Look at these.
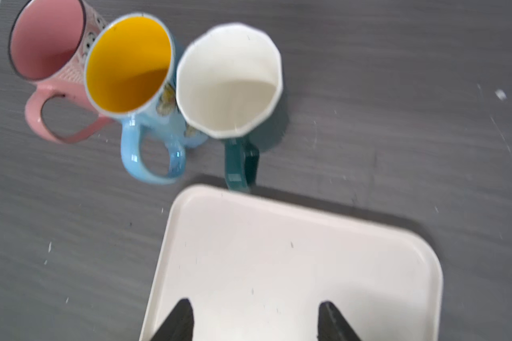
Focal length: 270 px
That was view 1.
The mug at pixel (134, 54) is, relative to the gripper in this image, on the left.
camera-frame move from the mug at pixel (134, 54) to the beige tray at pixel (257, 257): 11.7 centimetres to the right, 19.0 centimetres down and 2.5 centimetres forward
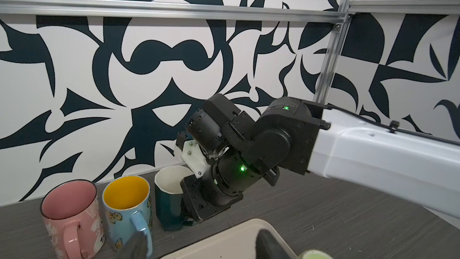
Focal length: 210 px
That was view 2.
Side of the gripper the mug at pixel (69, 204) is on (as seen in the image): left
